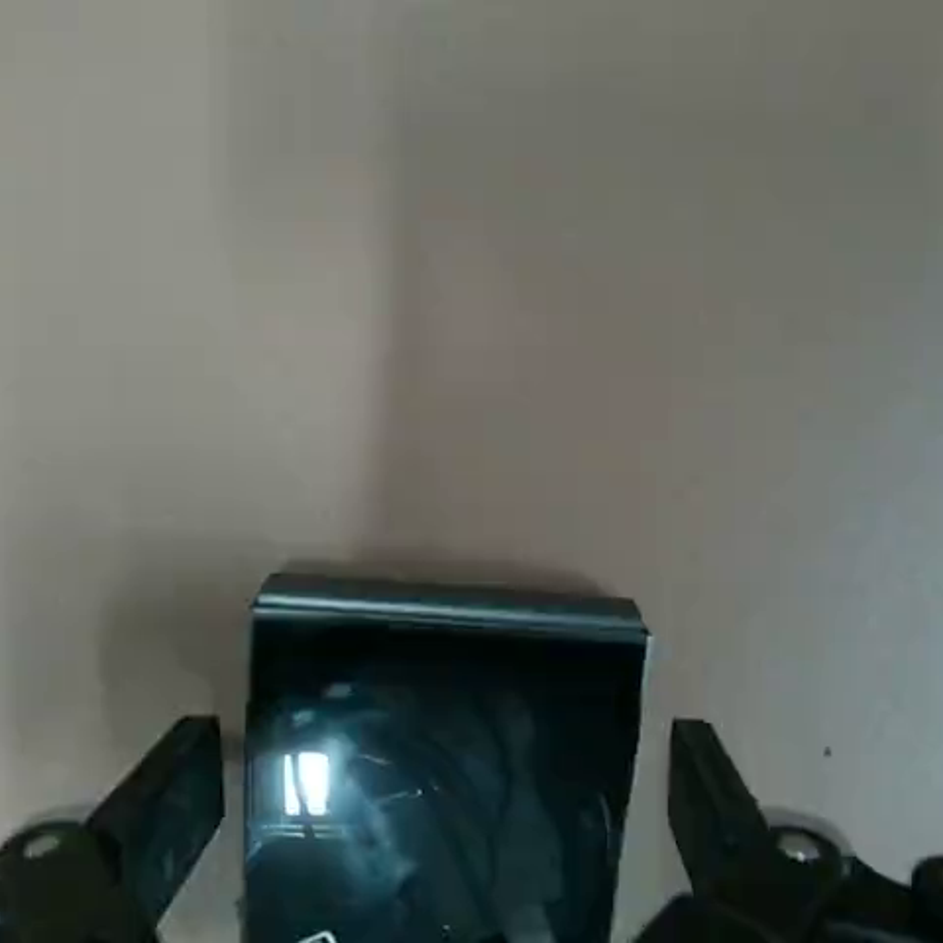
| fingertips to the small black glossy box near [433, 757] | 2.4 cm |
